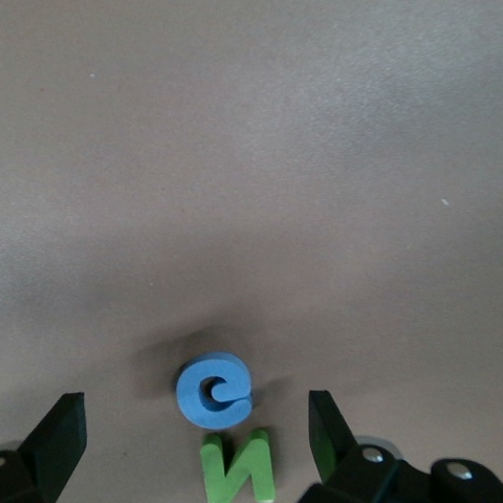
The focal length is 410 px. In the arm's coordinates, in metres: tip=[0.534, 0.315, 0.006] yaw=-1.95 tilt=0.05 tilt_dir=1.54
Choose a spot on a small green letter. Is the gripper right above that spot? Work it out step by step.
Small green letter: pixel (253, 461)
Spot straight below the gripper: (198, 394)
Offset right in the image ≈ 0.023 m
Offset up in the image ≈ -0.030 m
Image right, in the arm's axes = (cos(yaw), sin(yaw)) = (cos(-1.95), sin(-1.95)) = (-0.370, -0.929)
Image up, in the arm's axes = (-sin(yaw), cos(yaw)) = (0.929, -0.370)
Move = offset right × image right + offset up × image up = 0.023 × (-0.370, -0.929) + (-0.030) × (0.929, -0.370) = (-0.036, -0.010) m
Goal = tip + move = (0.534, 0.315) + (-0.036, -0.010) = (0.498, 0.305) m
Length of the move = √((-0.036)² + (-0.010)²) = 0.037 m
Lined up (within 0.02 m)? 0.037 ≥ 0.02, so no
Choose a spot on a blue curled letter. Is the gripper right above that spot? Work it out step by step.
Blue curled letter: pixel (226, 409)
Spot straight below the gripper: (198, 394)
Offset right in the image ≈ 0.012 m
Offset up in the image ≈ -0.006 m
Image right, in the arm's axes = (cos(yaw), sin(yaw)) = (cos(-1.95), sin(-1.95)) = (-0.370, -0.929)
Image up, in the arm's axes = (-sin(yaw), cos(yaw)) = (0.929, -0.370)
Move = offset right × image right + offset up × image up = 0.012 × (-0.370, -0.929) + (-0.006) × (0.929, -0.370) = (-0.010, -0.009) m
Goal = tip + move = (0.534, 0.315) + (-0.010, -0.009) = (0.524, 0.306) m
Length of the move = √((-0.010)² + (-0.009)²) = 0.013 m
Lined up (within 0.02 m)? 0.013 < 0.02, so yes
